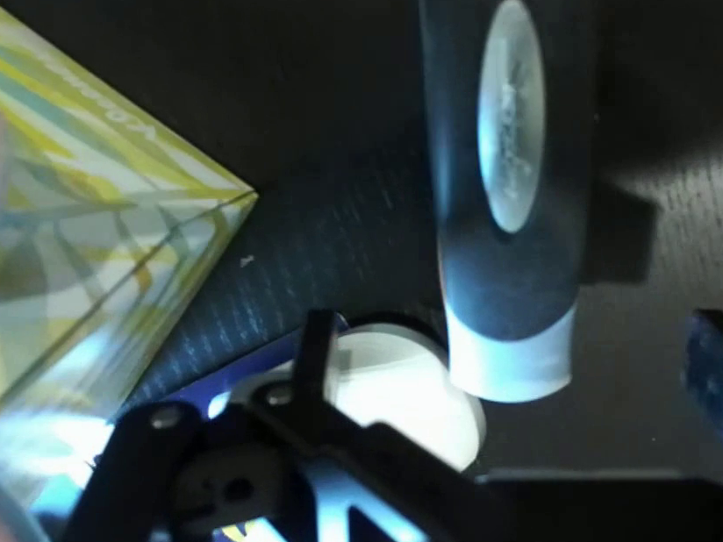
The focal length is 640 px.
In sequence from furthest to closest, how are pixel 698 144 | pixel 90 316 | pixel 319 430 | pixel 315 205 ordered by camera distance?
pixel 315 205
pixel 698 144
pixel 90 316
pixel 319 430

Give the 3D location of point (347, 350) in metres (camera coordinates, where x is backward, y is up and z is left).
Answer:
(-0.221, -0.027, 0.005)

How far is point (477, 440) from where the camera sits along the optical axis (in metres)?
0.222

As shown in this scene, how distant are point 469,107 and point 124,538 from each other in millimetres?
100

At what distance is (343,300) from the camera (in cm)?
23.3

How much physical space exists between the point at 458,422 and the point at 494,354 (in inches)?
2.58

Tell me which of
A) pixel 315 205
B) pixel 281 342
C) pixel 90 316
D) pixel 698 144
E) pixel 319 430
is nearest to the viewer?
pixel 319 430

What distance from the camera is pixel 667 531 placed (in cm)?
8.4

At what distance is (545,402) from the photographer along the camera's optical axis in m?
0.233

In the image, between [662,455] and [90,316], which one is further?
[662,455]

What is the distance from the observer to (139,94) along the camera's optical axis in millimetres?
216

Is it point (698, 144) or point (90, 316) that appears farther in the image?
point (698, 144)

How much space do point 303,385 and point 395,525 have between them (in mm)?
44

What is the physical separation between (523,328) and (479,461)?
111mm

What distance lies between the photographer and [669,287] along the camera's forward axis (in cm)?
20.8

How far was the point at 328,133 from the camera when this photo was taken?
211 mm

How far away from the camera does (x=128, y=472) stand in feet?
0.315

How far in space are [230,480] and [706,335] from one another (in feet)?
0.361

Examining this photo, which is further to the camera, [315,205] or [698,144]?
[315,205]

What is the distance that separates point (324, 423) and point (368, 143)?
12.2 centimetres

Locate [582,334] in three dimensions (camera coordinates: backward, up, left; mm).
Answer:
(-220, -22, -77)

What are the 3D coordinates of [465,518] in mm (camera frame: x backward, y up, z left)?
(-78, -30, -13)

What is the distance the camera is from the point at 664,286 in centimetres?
20.9
